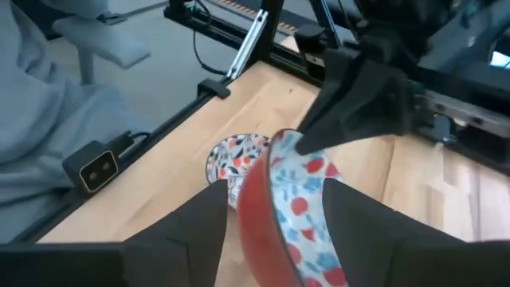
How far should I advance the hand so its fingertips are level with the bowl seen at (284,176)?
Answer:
roughly 64 mm
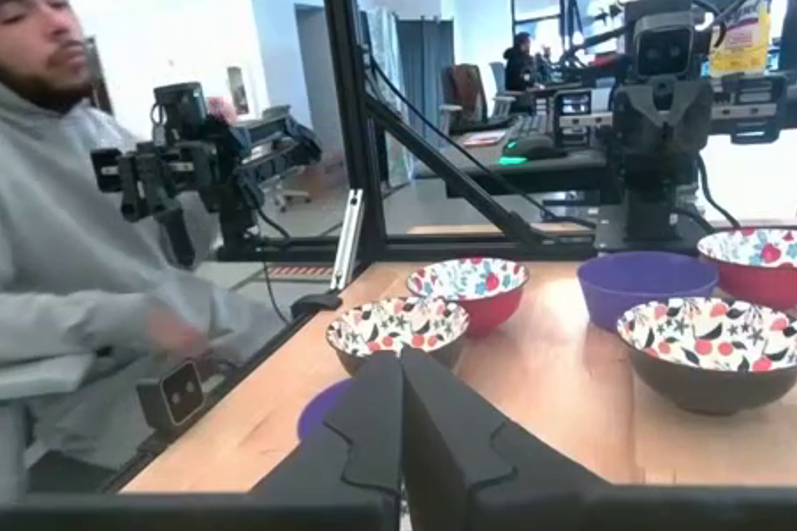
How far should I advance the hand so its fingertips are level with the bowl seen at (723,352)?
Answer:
roughly 275 mm
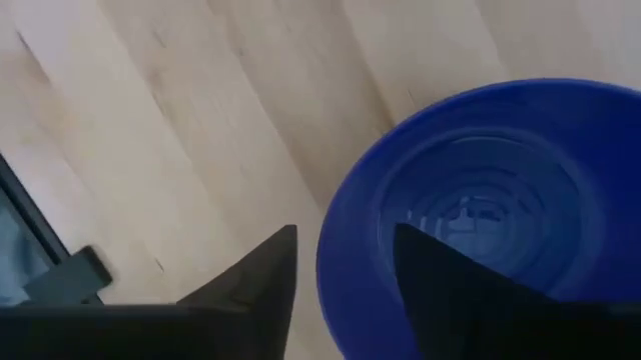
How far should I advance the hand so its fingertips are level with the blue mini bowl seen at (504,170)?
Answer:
roughly 22 mm
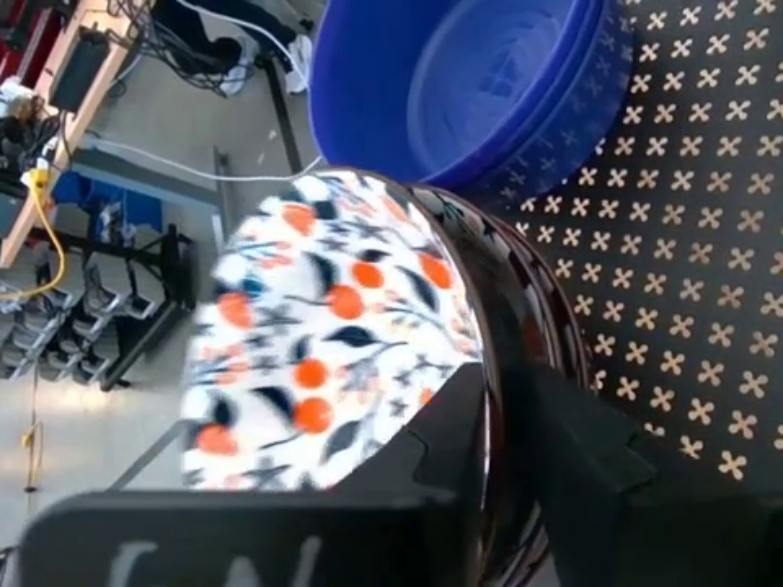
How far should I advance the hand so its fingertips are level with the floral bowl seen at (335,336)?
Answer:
roughly 36 mm
